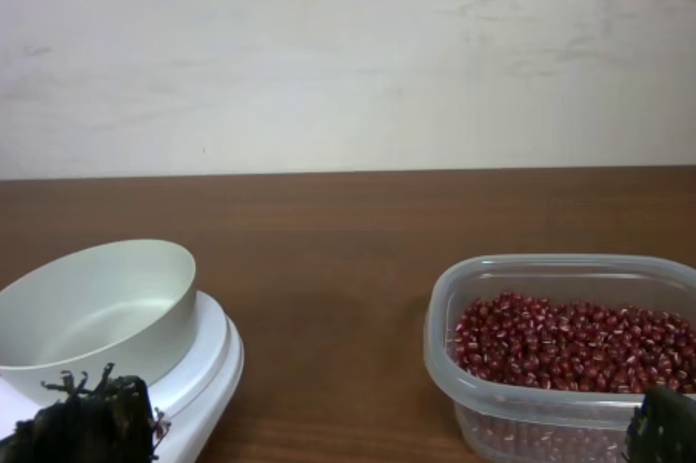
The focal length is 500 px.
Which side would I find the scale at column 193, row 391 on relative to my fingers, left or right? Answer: left
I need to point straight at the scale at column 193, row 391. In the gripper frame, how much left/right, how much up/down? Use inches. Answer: left: 4.7; down: 5.4
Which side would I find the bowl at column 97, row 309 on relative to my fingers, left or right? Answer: left
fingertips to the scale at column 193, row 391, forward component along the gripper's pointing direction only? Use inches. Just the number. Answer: 5.8
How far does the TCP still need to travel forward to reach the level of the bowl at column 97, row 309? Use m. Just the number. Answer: 0.209
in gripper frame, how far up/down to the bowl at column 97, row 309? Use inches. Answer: down: 4.8
